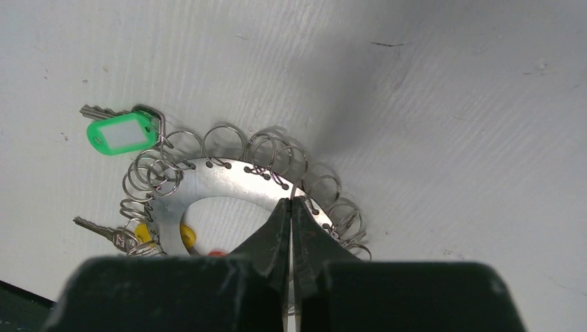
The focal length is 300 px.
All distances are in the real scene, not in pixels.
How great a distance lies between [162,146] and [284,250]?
0.418 ft

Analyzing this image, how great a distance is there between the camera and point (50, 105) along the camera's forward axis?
7.09 inches

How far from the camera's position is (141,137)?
177mm

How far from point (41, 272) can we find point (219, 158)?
246 mm

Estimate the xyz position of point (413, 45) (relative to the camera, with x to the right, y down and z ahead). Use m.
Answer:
(0.053, -0.054, 0.131)

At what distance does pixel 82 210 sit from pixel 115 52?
134 mm

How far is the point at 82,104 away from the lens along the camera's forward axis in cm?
17.6

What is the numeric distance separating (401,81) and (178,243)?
18.2 centimetres

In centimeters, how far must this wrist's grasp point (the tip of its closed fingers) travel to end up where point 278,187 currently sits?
2.7

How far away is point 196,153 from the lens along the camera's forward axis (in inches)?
7.05

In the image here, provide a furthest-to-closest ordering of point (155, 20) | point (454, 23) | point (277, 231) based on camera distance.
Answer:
point (155, 20)
point (454, 23)
point (277, 231)

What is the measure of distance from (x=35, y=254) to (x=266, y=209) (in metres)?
0.235

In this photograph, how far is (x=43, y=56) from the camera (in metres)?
0.164

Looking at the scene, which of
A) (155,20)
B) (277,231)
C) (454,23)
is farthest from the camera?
(155,20)

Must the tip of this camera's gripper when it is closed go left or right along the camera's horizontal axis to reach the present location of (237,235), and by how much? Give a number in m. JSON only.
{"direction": "left", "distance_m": 0.038}

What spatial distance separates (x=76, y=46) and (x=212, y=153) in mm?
90

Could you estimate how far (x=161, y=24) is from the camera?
0.474 feet

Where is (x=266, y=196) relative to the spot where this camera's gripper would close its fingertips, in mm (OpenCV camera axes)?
(-15, -1, 31)

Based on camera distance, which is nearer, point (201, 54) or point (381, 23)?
point (381, 23)

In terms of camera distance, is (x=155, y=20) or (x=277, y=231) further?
(x=155, y=20)

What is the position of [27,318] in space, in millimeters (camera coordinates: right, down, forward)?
(-300, 169, 334)

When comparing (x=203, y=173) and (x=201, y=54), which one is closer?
(x=201, y=54)

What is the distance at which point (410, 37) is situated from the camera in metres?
0.129

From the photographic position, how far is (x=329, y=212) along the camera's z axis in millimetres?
183

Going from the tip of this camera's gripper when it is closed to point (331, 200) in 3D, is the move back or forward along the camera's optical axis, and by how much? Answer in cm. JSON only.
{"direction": "forward", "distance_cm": 3.0}

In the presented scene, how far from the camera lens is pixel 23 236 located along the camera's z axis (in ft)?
0.836

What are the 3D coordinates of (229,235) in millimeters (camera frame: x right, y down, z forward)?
(-45, 47, 210)
